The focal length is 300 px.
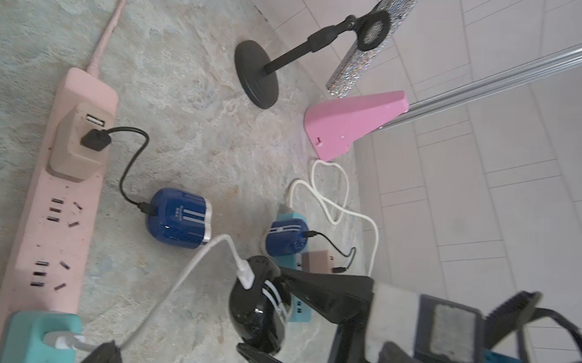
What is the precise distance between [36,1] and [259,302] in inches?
11.65

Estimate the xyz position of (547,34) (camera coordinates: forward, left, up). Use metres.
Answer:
(0.803, -0.597, 0.326)

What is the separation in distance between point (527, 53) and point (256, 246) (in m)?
0.863

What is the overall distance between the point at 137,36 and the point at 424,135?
0.906m

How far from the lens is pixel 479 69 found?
0.901 m

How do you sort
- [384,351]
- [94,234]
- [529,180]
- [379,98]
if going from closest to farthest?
[384,351], [94,234], [379,98], [529,180]

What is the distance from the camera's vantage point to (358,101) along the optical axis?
2.166ft

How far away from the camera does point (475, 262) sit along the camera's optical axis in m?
0.818

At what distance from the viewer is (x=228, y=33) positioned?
19.18 inches

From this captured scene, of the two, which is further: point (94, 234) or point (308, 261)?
point (308, 261)

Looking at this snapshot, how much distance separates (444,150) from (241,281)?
2.927ft

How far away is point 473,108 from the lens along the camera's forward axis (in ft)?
3.154

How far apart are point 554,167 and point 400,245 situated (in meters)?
0.391

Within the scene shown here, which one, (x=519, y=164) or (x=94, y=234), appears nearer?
(x=94, y=234)

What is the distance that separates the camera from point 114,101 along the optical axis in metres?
0.249

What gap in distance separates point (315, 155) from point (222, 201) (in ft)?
1.190

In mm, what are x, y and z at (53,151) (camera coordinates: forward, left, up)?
(182, 163, 19)

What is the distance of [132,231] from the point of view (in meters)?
0.265

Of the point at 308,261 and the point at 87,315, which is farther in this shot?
the point at 308,261

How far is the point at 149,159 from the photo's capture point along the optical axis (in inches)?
11.89

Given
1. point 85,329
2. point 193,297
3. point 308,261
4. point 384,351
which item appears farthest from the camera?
point 308,261

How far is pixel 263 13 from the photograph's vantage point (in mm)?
652

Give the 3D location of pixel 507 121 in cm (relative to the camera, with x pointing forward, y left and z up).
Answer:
(90.3, -57.8, 15.2)
